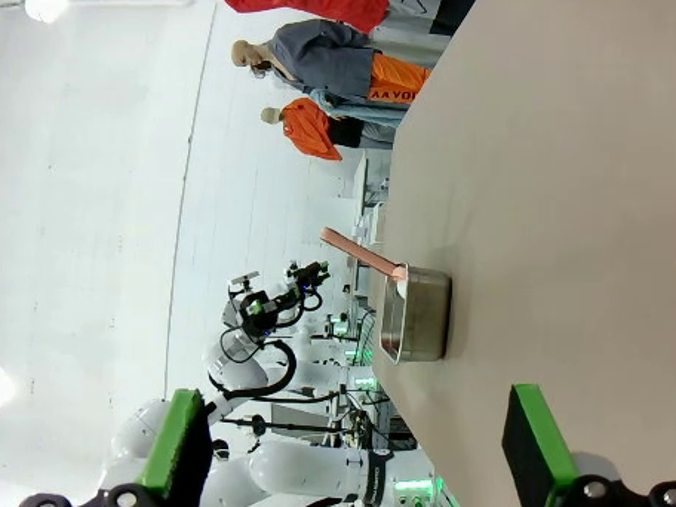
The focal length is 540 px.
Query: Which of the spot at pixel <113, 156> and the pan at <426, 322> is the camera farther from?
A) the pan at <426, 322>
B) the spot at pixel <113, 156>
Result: B) the spot at pixel <113, 156>
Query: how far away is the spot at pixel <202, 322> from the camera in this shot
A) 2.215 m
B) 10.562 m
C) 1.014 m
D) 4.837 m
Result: D) 4.837 m
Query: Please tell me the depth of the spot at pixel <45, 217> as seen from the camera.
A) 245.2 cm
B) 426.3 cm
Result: B) 426.3 cm
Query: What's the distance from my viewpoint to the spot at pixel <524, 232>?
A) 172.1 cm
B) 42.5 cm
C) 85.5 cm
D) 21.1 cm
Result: B) 42.5 cm
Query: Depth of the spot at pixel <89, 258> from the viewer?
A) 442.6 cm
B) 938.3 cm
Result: A) 442.6 cm
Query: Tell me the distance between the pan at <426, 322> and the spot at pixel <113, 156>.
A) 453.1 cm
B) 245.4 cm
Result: A) 453.1 cm
